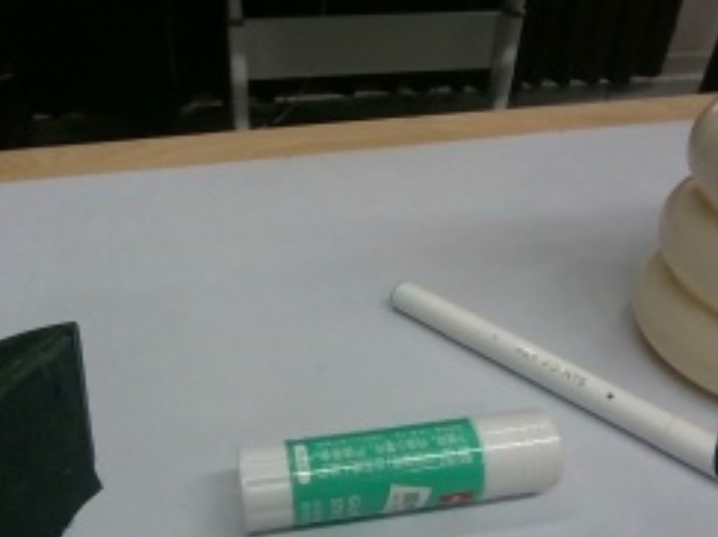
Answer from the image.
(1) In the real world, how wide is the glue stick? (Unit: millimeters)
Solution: 23 millimetres.
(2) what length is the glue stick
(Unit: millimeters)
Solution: 95 millimetres.
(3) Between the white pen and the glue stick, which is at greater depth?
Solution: The white pen.
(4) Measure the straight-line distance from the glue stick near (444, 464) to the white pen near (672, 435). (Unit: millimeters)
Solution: 87 millimetres.
